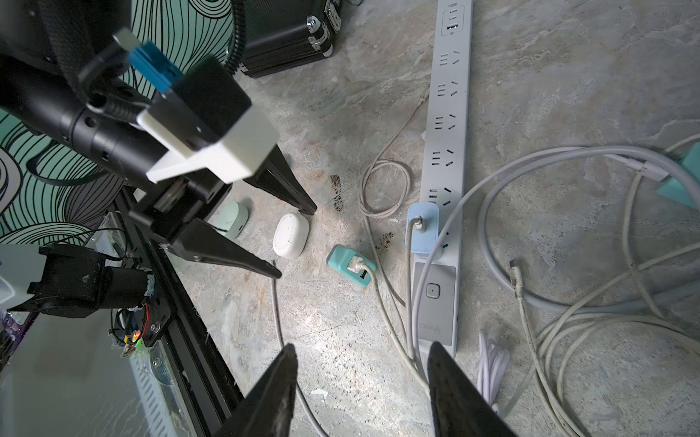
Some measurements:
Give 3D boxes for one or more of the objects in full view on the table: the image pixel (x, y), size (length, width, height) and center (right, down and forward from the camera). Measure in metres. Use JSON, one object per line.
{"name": "teal charger", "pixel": [339, 258], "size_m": [0.049, 0.029, 0.032], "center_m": [0.003, 0.051, 0.291]}

